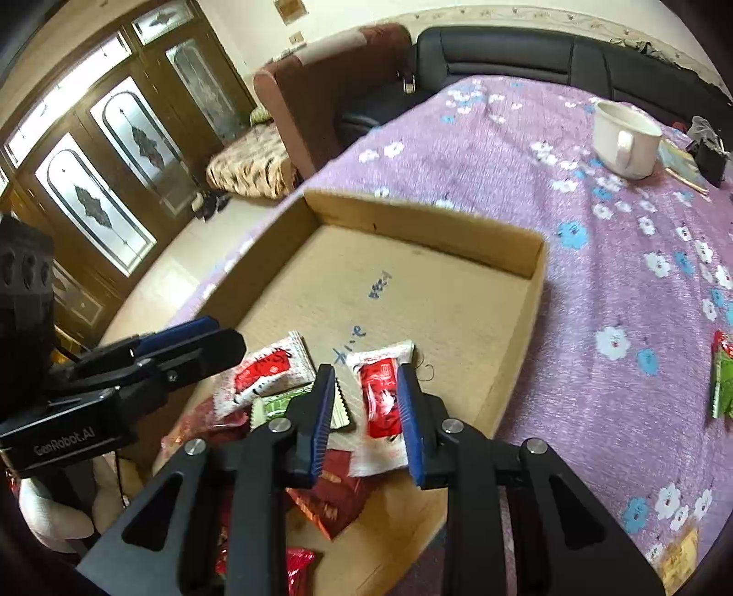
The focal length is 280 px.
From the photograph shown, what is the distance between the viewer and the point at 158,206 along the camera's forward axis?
7.004 feet

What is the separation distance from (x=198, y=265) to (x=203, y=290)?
1.998 meters

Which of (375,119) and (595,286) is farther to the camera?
(375,119)

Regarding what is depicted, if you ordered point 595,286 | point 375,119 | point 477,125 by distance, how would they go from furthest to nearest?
point 375,119, point 477,125, point 595,286

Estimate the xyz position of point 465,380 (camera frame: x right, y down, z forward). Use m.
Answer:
(0.055, 0.042, 0.141)

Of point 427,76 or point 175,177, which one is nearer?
point 427,76

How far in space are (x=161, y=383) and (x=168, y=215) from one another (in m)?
3.025

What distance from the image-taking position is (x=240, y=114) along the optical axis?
91.96 inches

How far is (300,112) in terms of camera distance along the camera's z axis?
0.977 meters

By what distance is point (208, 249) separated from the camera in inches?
76.77

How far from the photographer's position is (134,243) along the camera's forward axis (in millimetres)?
2070

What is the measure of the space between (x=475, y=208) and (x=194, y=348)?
0.701 feet

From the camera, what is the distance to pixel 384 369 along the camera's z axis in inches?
5.51

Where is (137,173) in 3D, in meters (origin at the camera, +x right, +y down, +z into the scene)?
(-2.154, -1.229, 1.808)

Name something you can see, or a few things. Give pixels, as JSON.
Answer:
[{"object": "white mug", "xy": [626, 136]}, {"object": "green-and-red packet", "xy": [721, 381]}, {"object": "shallow cardboard box", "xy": [535, 274]}]

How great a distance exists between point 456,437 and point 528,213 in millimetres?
190

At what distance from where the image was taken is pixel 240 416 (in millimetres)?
151

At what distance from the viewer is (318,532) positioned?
114mm
